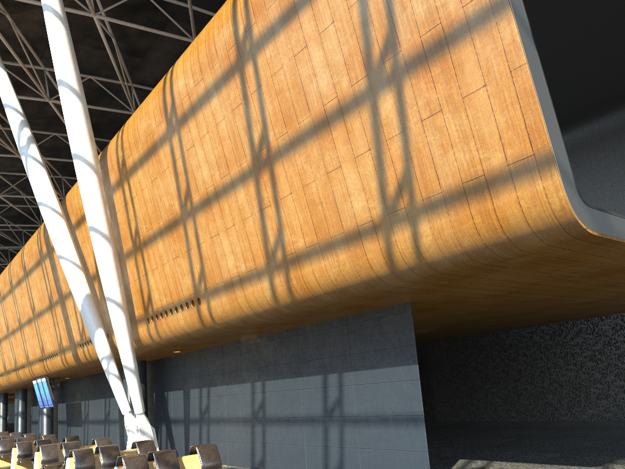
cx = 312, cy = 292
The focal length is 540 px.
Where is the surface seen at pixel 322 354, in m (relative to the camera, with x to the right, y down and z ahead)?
(0.20, 1.24, 10.83)

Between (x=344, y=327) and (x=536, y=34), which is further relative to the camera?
(x=536, y=34)

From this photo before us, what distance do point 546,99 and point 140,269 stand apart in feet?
32.6

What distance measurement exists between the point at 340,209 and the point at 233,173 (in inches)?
103

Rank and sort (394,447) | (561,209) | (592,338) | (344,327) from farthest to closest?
1. (592,338)
2. (344,327)
3. (394,447)
4. (561,209)

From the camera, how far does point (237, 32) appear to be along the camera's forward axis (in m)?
8.40

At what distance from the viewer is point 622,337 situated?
16268 millimetres

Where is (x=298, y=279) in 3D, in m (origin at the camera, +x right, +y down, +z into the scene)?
(-0.22, -0.21, 8.49)

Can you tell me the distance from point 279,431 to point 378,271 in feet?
19.3

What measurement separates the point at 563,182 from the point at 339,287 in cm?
358

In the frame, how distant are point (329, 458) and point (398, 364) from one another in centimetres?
265

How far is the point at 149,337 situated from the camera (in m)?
13.3

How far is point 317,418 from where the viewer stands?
35.6ft

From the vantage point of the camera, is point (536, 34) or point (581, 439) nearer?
point (536, 34)

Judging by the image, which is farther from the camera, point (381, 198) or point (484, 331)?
point (484, 331)

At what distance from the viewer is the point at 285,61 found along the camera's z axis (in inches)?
304

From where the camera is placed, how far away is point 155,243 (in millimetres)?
11967

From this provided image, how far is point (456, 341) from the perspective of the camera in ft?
68.8

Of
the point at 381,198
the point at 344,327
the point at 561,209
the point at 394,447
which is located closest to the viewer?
the point at 561,209

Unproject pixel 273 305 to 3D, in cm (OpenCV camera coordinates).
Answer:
(-68, 22, 929)

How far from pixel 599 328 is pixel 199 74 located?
1411cm

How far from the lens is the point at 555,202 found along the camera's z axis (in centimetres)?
532

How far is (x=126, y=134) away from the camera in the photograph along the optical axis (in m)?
12.1
